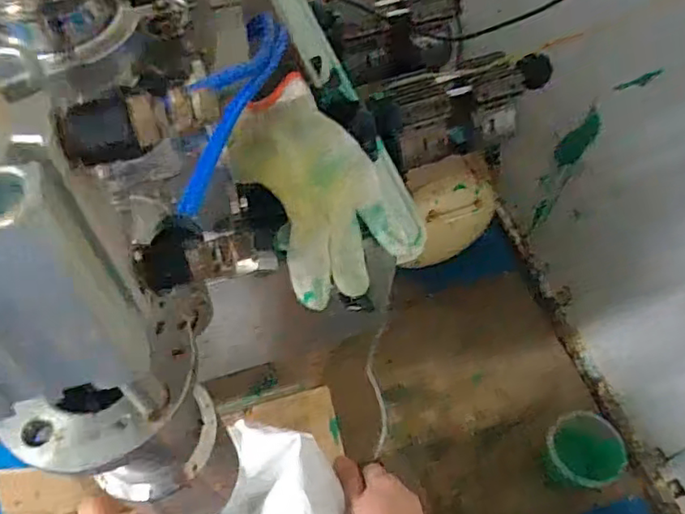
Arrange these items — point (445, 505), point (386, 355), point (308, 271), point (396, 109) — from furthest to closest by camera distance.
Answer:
point (386, 355)
point (445, 505)
point (396, 109)
point (308, 271)

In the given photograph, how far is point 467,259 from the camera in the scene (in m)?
1.443

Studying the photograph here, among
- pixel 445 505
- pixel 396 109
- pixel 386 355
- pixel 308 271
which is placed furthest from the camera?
pixel 386 355

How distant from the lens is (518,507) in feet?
3.808

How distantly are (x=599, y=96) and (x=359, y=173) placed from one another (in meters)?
0.857

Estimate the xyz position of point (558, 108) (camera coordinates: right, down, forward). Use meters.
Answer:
(0.425, -0.294, 1.175)

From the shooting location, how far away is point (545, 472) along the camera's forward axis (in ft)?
3.892

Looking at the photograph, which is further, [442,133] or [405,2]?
[405,2]

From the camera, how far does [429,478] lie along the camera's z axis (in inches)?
45.96

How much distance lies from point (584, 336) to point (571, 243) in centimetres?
20.4

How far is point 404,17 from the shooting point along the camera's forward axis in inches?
45.88

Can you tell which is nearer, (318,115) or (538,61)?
(318,115)

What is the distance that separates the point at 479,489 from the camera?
1154 millimetres

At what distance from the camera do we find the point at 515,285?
140.8cm

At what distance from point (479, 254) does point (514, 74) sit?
496 millimetres

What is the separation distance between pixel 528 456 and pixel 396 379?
0.378 m

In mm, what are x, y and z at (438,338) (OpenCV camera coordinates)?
(239, 203, 1466)

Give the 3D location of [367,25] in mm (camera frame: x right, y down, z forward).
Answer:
(48, -452, 1142)

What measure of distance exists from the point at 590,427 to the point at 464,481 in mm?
266

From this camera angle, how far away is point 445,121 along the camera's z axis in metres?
1.049

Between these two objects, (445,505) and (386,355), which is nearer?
(445,505)

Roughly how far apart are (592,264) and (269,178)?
1.028m

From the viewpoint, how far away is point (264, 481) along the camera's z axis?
46.8 centimetres
